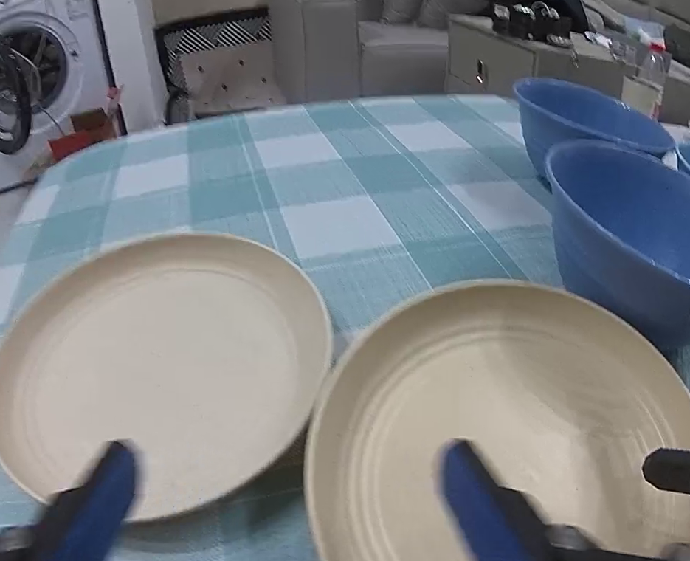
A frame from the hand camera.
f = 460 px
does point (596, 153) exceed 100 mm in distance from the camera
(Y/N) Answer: Y
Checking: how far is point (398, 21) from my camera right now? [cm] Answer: About 171.7 cm.
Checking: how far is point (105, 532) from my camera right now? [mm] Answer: Point (105, 532) sits about 72 mm away.
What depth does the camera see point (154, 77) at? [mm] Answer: 1525 mm from the camera.
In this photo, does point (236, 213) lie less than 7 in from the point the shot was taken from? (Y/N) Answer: N
